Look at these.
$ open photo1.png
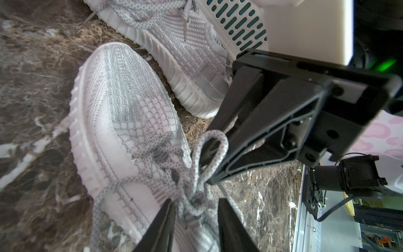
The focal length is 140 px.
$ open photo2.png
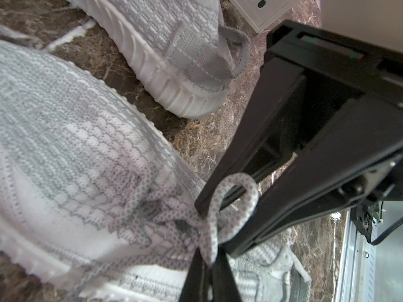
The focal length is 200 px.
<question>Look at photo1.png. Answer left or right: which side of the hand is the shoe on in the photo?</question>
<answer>left</answer>
